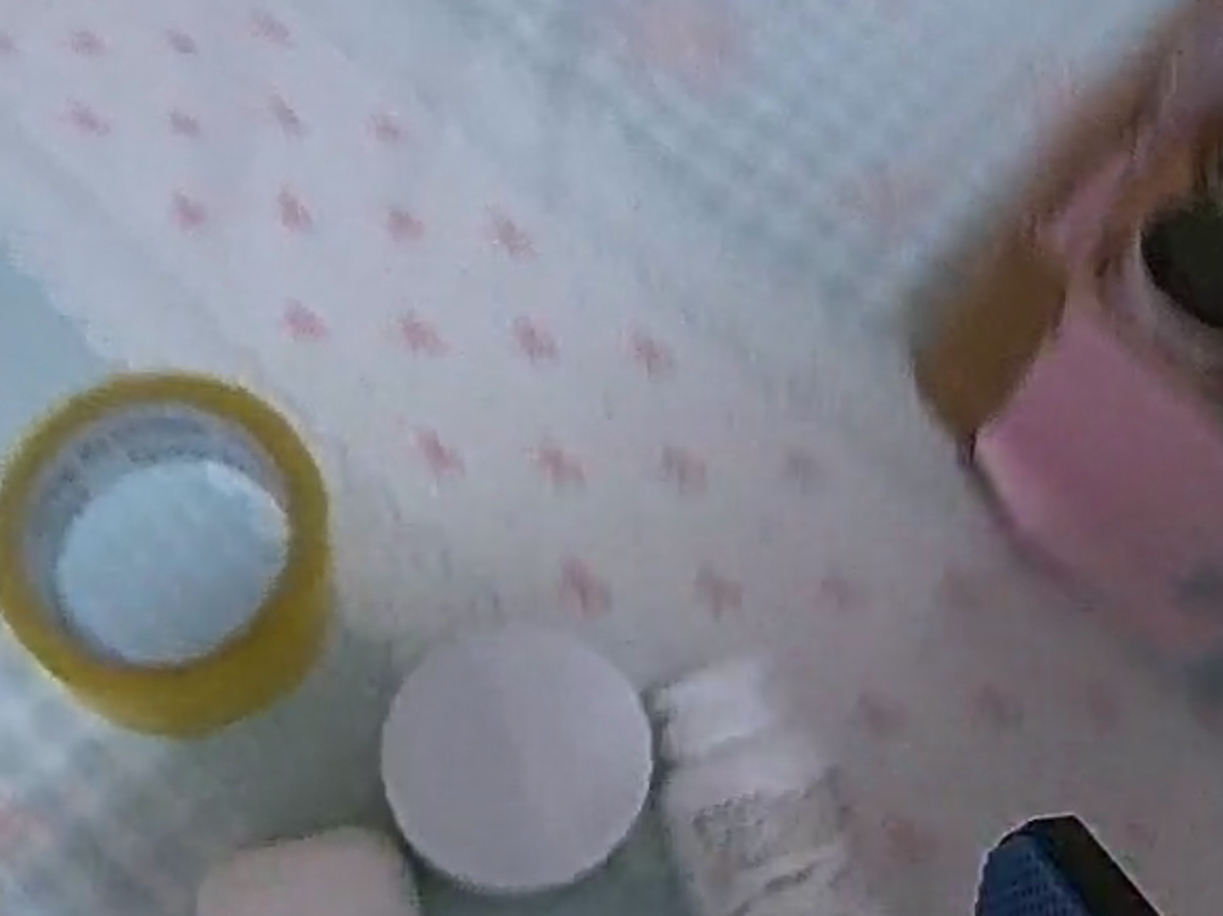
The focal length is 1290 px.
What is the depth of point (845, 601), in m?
0.393
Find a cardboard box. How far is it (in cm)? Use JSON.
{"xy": [1133, 471], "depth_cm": 32.4}
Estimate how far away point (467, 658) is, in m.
0.350
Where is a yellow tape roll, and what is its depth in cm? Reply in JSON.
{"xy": [129, 425], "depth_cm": 38.2}
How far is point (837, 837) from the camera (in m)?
0.328
